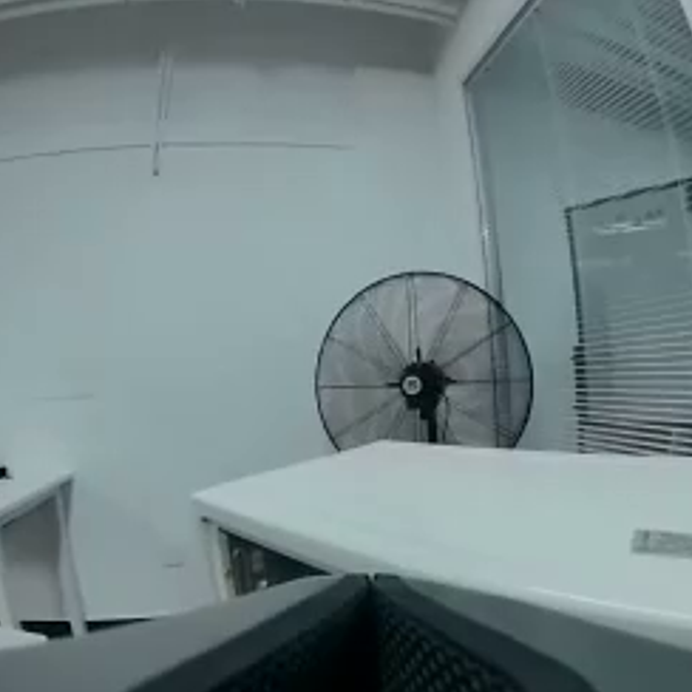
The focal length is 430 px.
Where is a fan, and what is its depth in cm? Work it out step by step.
Position in the image: (423, 358)
Edge pixels: (318, 362), (528, 358)
Size in pixels = sqrt((528 - 318)**2 + (362 - 358)**2) = 210 px
Actual size ~ 74.1 cm
Depth = focal length * actual size / size in pixels = 430 * 74.1 / 210 = 151.7 cm
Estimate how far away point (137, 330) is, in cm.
160.6
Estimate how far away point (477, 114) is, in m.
1.670
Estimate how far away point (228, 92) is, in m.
1.696
